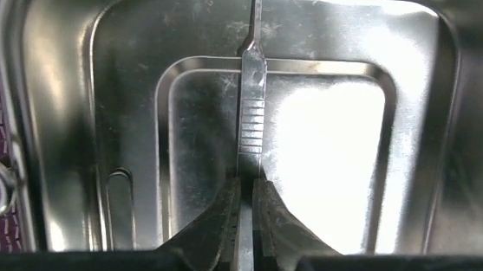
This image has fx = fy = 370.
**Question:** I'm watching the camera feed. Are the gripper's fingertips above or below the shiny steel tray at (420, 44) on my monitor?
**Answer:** below

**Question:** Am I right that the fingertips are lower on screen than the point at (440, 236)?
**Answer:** no

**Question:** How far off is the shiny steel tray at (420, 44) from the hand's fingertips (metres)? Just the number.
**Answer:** 0.090

